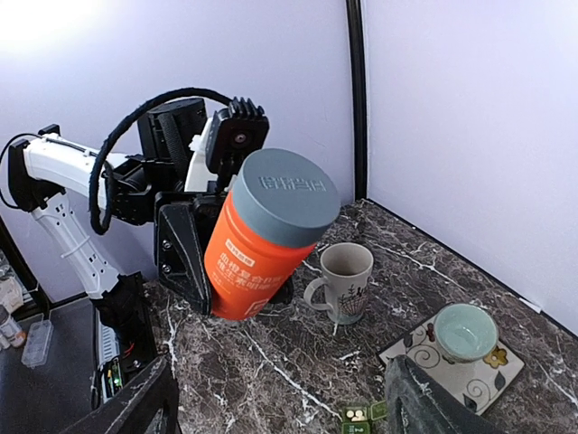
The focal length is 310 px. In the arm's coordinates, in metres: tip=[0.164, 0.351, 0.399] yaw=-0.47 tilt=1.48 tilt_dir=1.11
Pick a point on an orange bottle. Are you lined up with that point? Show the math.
Orange bottle: at (282, 203)
Spot straight below the gripper: below the image
Error right in the image ≈ 0.003 m
Error up in the image ≈ 0.064 m
Image right, in the arm's axes = (cos(yaw), sin(yaw)) = (cos(-0.47), sin(-0.47)) = (0.892, -0.453)
Image up, in the arm's axes = (-sin(yaw), cos(yaw)) = (0.453, 0.892)
Move = error right × image right + error up × image up = 0.003 × (0.892, -0.453) + 0.064 × (0.453, 0.892) = (0.032, 0.056) m
Target = tip + move = (0.164, 0.351) + (0.032, 0.056) = (0.196, 0.407) m
Distance to move = √(0.032² + 0.056²) = 0.064 m
Lined up (within 0.02 m)? 0.064 ≥ 0.02, so no
